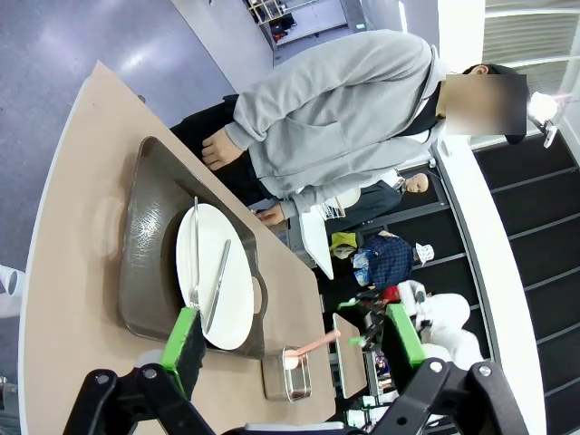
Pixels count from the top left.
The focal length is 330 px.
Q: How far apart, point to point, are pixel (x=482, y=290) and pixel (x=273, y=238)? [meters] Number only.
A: 3.37
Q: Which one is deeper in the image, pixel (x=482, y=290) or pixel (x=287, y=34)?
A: pixel (x=287, y=34)
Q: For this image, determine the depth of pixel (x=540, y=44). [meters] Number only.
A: 2.40
